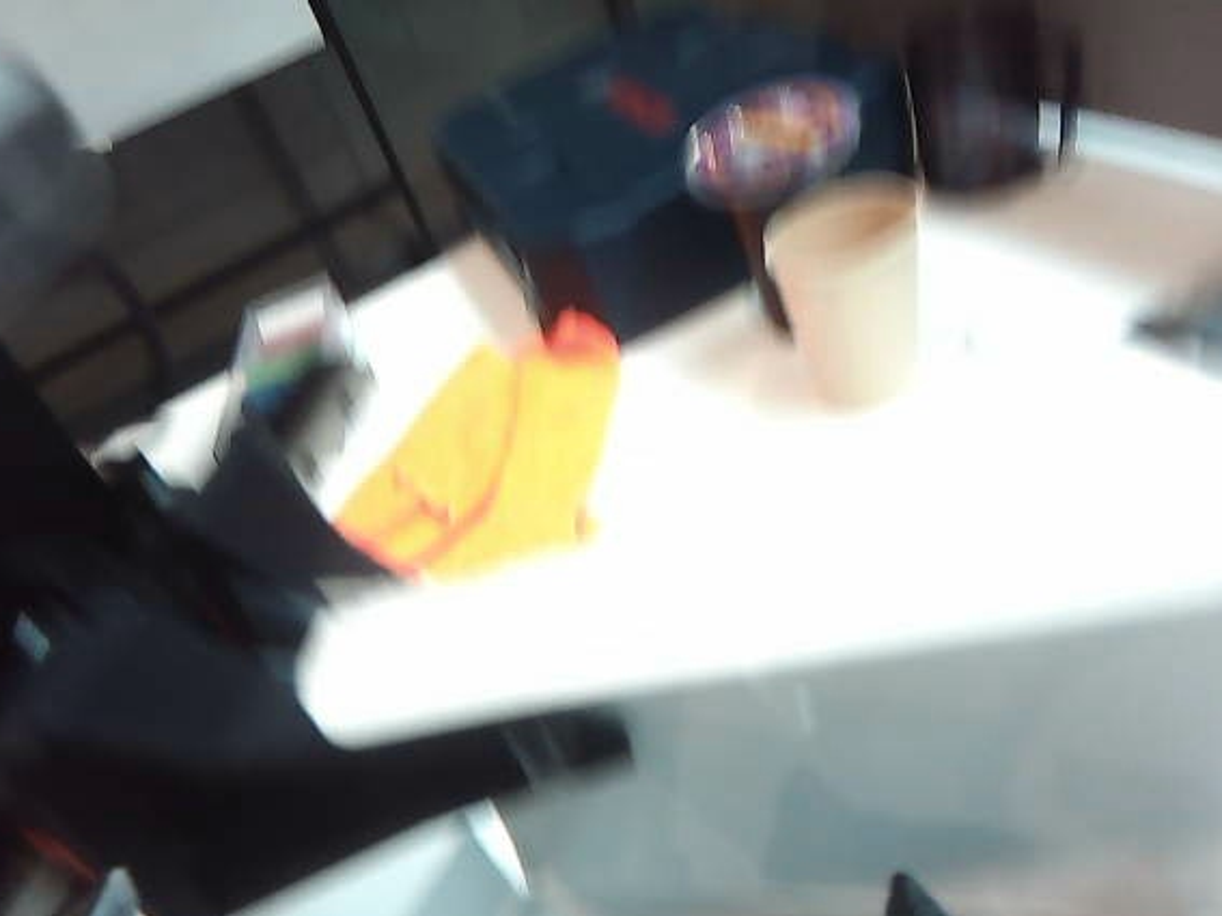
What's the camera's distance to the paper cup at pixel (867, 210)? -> Around 50.1 centimeters.
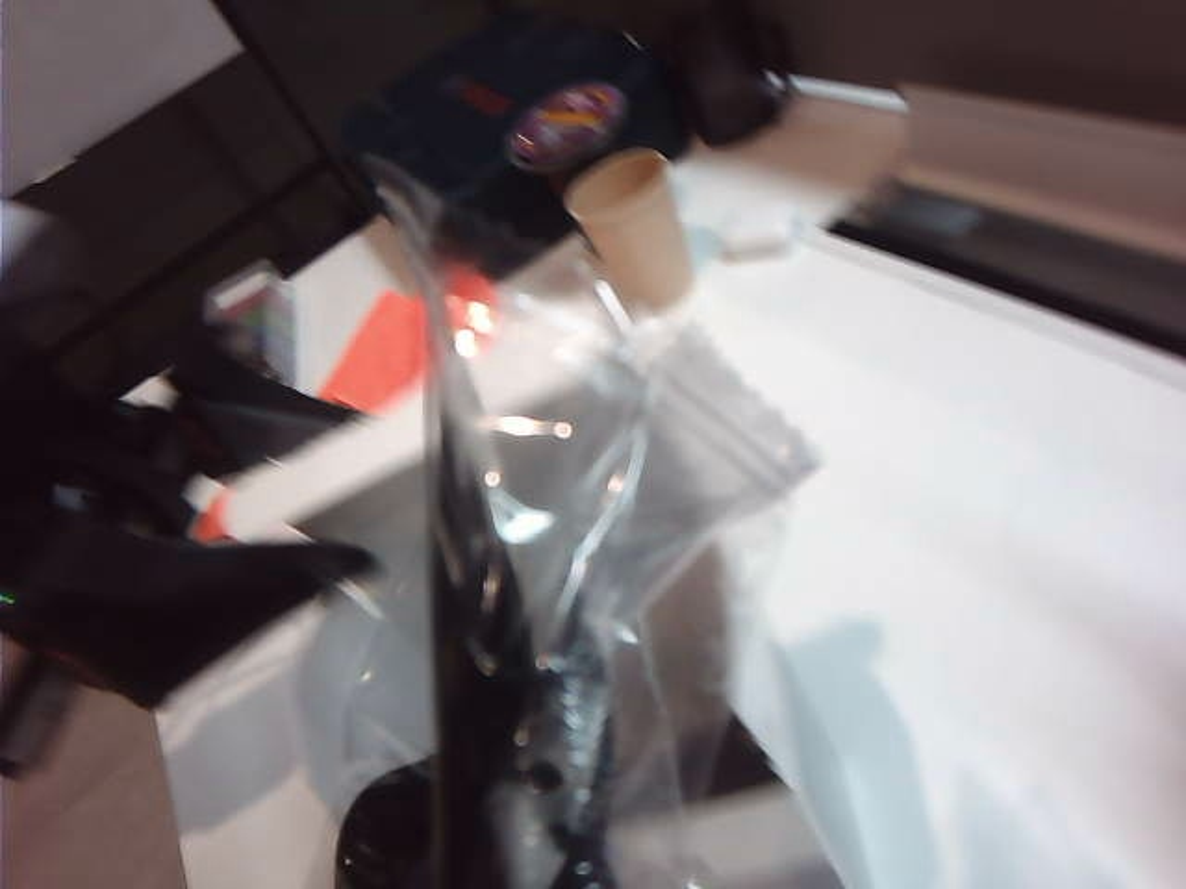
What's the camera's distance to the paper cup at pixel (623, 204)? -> Around 62.1 centimeters.
